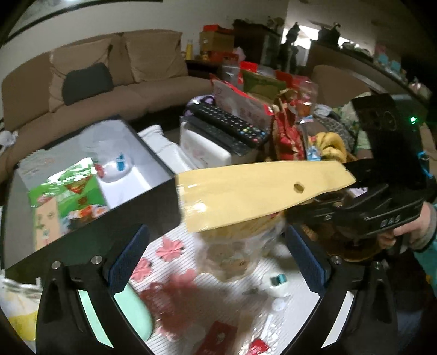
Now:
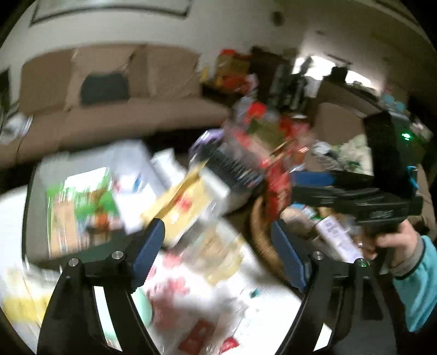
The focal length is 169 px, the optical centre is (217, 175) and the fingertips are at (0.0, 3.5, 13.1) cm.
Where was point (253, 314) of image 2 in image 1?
[282, 307]
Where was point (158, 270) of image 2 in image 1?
[155, 264]
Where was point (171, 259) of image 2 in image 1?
[171, 249]
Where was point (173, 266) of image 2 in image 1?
[174, 257]
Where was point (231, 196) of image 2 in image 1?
[233, 157]
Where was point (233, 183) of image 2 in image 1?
[234, 141]
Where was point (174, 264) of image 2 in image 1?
[175, 255]
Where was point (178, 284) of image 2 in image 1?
[183, 278]
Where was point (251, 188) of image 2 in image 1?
[257, 144]
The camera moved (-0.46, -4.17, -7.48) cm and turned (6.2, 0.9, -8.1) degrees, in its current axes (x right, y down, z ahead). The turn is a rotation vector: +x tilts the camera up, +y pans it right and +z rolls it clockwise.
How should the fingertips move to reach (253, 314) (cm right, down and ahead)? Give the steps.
Match in image 1: (282, 307)
Lens distortion: too large to triangulate
Depth by eye ≈ 22.9 cm
Right of the camera ≈ 6.7 cm
Down from the camera ≈ 26.0 cm
From the fingertips = (right, down, depth) - fingertips = (6.7, 26.0, 22.9) - (0.0, 3.5, 13.1) = (6.7, 22.5, 9.8) cm
Between the fingers? no
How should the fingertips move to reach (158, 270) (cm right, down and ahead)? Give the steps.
Match in image 1: (155, 264)
Lens distortion: noticeable, but triangulation still works here
With the camera's turn undone = (155, 264) rotated by (-6.2, -0.9, 8.1) degrees = (134, 279)
Disparity in x = 134 - 158 = -24 px
Pixels from centre = 134 - 217 = -83 px
Depth = (focal length × move right - pixels from centre × move ahead) / disparity = (169 × (-0.46) - (-83) × (-7.48)) / (-24) = (-77.74 - 620.84) / (-24) = -698.58 / (-24) = 29.1 cm
Right of the camera ≈ -12.0 cm
Down from the camera ≈ 19.5 cm
From the fingertips = (right, down, depth) - fingertips = (-12.0, 19.5, 29.1) - (0.0, 3.5, 13.1) = (-12.0, 16.0, 16.0) cm
Between the fingers? no
